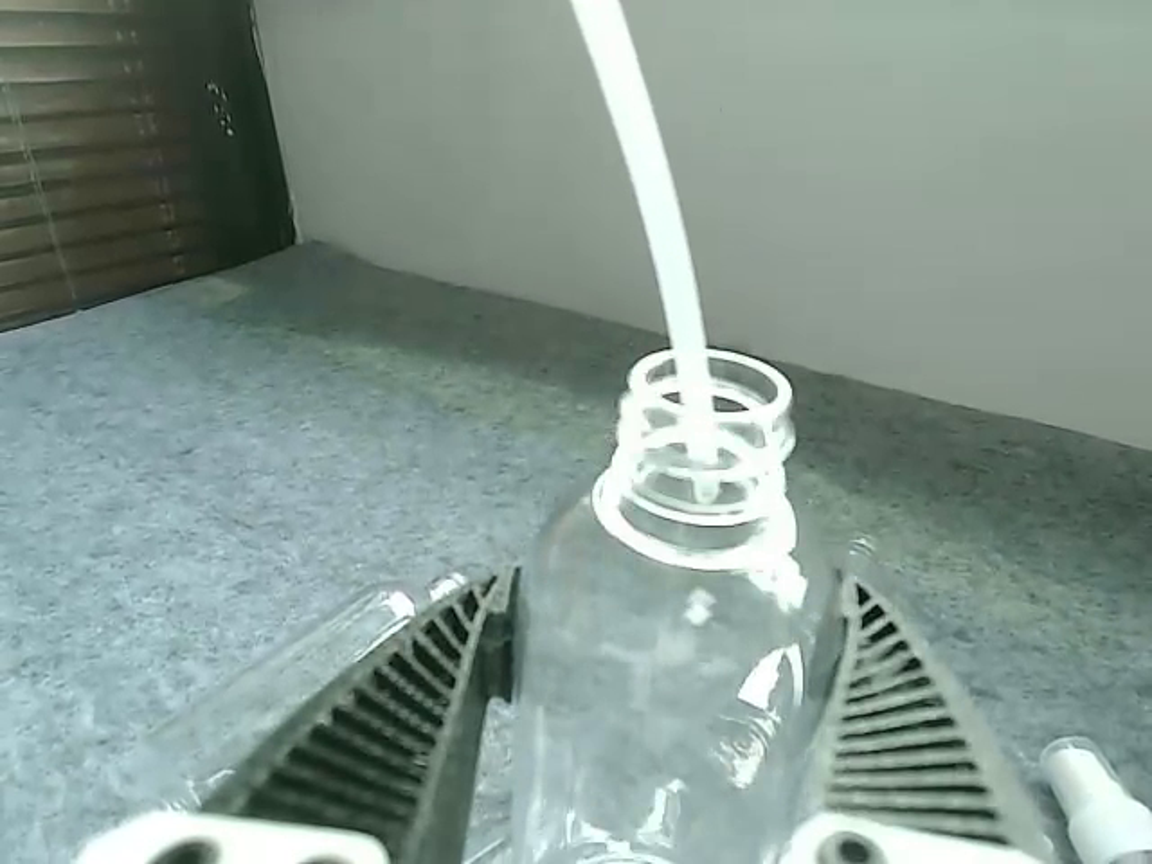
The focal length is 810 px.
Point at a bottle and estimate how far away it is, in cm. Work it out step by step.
Location: (677, 602)
Opposite edges: (517, 607), (837, 607)
Apparent size = 837 - 517 = 320 px
Real size ≈ 4.6 cm
Depth = focal length · real size / apparent size = 810 · 4.6 / 320 = 11.6 cm
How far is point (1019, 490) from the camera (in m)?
0.377
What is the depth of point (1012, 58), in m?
0.383
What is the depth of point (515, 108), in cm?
54.7
